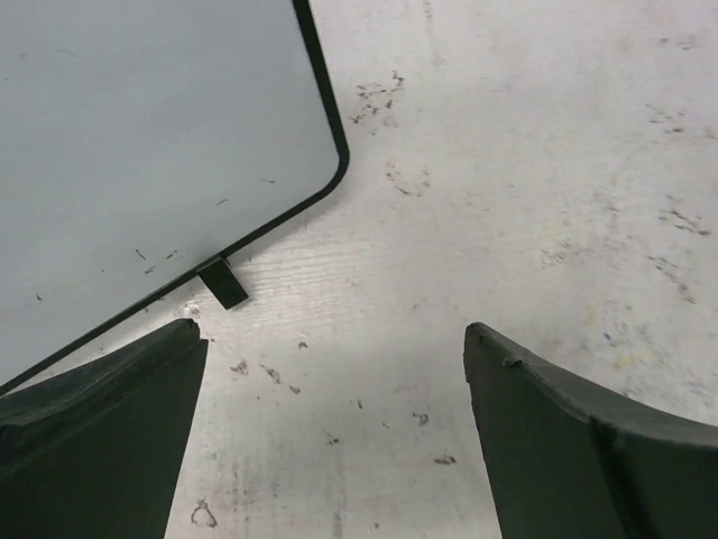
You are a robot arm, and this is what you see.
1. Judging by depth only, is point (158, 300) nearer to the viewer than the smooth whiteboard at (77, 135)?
Nope
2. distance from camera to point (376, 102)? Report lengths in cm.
Depth: 26.6 centimeters.
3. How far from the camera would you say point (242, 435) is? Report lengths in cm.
23.8 centimeters, roughly.
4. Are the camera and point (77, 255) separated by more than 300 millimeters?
Nope
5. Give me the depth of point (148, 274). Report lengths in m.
Estimated at 0.211 meters.
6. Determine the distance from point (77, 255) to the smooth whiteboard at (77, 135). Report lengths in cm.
Roughly 5.4 centimeters.
